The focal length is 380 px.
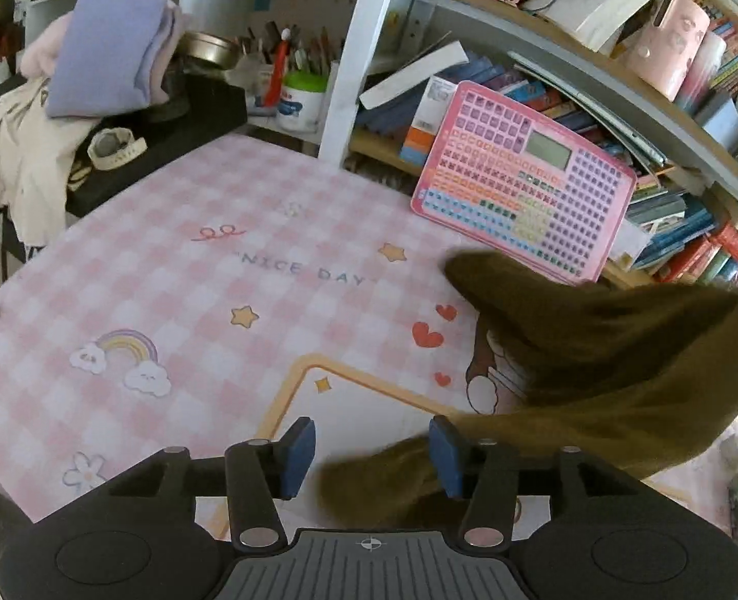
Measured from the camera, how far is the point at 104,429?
0.222 metres

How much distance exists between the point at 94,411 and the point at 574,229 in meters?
0.614

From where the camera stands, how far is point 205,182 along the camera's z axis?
0.465 meters

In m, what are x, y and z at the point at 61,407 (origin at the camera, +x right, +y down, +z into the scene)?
(-0.241, 0.078, 0.219)

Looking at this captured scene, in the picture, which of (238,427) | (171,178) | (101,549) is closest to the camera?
(101,549)

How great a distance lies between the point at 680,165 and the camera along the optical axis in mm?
530

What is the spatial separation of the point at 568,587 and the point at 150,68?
0.600 meters

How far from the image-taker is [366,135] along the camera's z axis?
1.944ft

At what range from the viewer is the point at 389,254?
1.479 ft

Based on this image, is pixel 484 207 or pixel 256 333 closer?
pixel 256 333

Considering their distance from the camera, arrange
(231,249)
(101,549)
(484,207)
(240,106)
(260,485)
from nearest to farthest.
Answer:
(101,549)
(260,485)
(231,249)
(484,207)
(240,106)

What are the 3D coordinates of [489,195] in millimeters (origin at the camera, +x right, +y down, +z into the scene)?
(169, -149, 509)

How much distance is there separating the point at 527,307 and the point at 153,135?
530 millimetres

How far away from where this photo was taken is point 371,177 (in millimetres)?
595

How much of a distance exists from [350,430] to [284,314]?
4.92 inches

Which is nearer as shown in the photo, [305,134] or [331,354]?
[331,354]

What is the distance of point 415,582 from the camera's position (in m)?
0.046

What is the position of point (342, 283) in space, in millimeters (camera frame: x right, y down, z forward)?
(-27, -18, 395)

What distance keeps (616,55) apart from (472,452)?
1.880 feet

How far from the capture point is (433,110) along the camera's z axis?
19.64 inches

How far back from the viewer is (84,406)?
228 mm

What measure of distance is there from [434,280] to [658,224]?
43.9 cm

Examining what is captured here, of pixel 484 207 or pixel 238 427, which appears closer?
pixel 238 427
